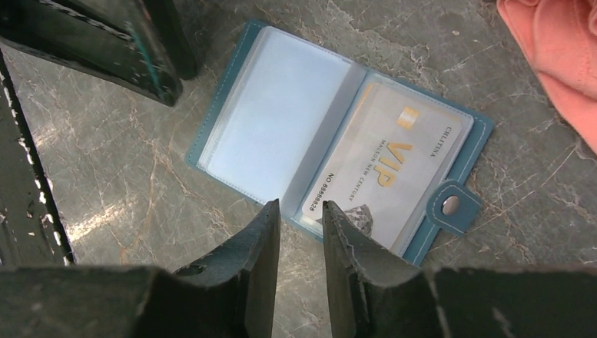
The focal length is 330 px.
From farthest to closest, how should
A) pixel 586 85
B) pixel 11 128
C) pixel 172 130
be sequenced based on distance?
pixel 11 128, pixel 172 130, pixel 586 85

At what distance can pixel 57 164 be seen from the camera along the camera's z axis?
0.254 meters

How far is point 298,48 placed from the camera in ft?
0.632

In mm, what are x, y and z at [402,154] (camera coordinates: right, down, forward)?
(57, -8, 180)

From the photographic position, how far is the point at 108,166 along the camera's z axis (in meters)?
0.242

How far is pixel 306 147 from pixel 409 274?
0.129m

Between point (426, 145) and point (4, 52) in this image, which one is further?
point (4, 52)

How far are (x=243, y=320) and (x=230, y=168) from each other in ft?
0.472

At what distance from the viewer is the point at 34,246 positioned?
25.6 centimetres

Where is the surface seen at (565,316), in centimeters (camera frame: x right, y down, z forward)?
(2.5, 1.4, 3.0)

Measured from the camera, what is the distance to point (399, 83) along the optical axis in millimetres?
185

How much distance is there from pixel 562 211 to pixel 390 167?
0.090m

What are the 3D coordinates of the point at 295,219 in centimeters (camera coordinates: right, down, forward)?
(-0.2, 3.0, 19.6)

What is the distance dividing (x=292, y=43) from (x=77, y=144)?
180 mm

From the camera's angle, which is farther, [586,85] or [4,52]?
[4,52]

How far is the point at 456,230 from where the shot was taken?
0.164 metres

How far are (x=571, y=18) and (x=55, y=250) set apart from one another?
356 millimetres

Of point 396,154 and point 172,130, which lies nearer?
point 396,154

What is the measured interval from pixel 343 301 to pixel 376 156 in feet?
0.392

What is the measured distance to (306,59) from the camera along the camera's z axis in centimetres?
19.0

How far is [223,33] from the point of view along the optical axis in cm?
22.2

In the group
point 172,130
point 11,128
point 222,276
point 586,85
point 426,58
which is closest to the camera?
point 222,276

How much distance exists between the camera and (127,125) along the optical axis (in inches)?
9.42
